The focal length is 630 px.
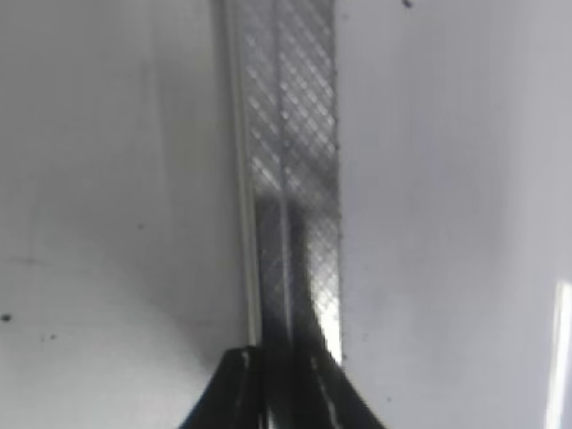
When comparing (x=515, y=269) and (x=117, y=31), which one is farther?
(x=515, y=269)

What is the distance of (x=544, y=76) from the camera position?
121mm

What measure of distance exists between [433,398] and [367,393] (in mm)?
15

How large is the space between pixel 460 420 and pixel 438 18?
0.084 meters

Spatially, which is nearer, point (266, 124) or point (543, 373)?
point (266, 124)

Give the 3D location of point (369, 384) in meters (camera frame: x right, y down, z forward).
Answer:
(0.017, 0.036, 0.132)

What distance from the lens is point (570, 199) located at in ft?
0.424

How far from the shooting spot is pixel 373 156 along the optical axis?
0.118 m

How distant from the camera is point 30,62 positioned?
104mm

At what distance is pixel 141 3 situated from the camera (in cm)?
10.5

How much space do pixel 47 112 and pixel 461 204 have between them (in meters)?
0.078

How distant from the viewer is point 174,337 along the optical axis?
0.122 m

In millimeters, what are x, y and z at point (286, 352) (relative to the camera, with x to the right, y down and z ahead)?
(0, 26, 119)

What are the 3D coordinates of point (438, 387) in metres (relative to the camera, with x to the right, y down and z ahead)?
(0.032, 0.037, 0.135)

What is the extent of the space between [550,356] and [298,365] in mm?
63

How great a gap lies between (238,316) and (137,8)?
0.059 metres

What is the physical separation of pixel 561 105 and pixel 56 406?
11.3 cm

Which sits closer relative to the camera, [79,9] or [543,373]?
[79,9]

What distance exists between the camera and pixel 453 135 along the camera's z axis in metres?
0.121

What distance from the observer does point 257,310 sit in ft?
0.387

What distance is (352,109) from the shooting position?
11.5cm
